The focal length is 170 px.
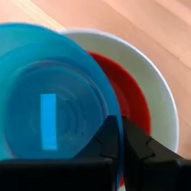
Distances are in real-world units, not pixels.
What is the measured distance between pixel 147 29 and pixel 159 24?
13 millimetres

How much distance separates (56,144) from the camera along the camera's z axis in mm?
136

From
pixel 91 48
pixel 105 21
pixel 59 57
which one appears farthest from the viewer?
pixel 105 21

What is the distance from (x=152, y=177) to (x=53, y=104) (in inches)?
3.92

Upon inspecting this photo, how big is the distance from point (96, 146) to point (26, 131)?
0.089 meters

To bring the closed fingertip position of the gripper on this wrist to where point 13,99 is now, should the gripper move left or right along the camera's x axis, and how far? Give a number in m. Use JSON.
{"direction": "left", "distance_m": 0.080}

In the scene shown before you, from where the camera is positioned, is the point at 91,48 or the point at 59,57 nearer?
the point at 59,57

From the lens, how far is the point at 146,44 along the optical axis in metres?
0.179

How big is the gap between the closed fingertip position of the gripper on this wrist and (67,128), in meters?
0.047

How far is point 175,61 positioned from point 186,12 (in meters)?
0.050

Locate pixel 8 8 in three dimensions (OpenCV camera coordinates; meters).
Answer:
(-0.102, -0.102, 0.203)

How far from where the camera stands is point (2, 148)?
13.5 cm

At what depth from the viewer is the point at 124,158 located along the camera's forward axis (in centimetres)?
8.3

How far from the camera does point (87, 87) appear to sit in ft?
0.431

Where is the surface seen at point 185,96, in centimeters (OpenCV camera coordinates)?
(9.4, 0.1, 17.5)

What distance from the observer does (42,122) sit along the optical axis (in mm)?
136

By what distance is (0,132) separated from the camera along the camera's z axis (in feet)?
0.449

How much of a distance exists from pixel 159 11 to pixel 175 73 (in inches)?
2.60

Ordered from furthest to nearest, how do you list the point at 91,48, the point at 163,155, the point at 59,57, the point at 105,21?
the point at 105,21, the point at 91,48, the point at 59,57, the point at 163,155

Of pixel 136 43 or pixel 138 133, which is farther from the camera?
pixel 136 43

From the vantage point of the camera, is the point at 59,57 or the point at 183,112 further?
the point at 183,112

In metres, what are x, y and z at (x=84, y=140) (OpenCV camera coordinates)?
(-0.009, 0.035, 0.133)

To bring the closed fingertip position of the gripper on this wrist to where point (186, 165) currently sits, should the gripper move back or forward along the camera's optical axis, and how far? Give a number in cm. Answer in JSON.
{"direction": "back", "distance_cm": 7.5}

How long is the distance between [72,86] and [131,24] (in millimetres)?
100

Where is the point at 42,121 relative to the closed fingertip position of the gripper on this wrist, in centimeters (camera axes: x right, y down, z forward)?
(-5.6, 0.2, 2.7)

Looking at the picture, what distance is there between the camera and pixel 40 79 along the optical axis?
0.135 metres

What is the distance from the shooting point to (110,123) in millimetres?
91
